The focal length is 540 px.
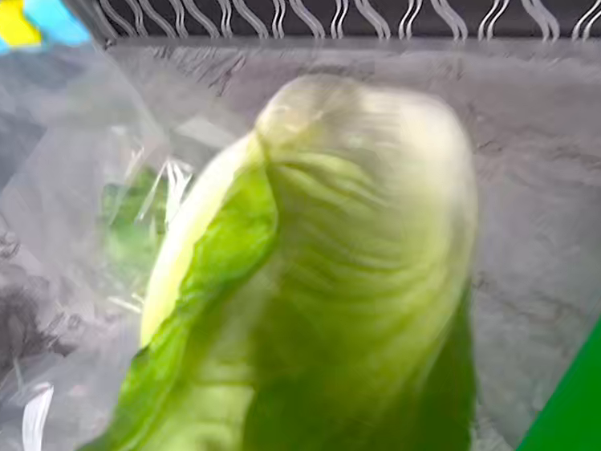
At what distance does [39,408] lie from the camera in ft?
1.502

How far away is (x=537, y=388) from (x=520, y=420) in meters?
0.021

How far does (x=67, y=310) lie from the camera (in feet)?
1.691

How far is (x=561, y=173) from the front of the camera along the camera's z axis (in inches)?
15.49

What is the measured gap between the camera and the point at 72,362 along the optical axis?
475mm

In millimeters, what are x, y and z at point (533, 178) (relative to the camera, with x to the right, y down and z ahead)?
(172, -31, 400)

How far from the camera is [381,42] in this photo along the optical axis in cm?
55.8

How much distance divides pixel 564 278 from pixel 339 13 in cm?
37.2

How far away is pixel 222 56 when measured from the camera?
0.655 meters

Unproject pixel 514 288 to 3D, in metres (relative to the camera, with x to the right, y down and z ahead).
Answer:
(0.144, 0.041, 0.358)

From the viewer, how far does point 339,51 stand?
57.6 centimetres

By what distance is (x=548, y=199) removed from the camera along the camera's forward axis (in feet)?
1.267

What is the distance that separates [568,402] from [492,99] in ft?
0.950

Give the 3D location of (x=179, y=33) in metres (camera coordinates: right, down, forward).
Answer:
(-0.164, -0.239, 0.756)

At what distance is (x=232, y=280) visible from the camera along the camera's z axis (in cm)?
9.7
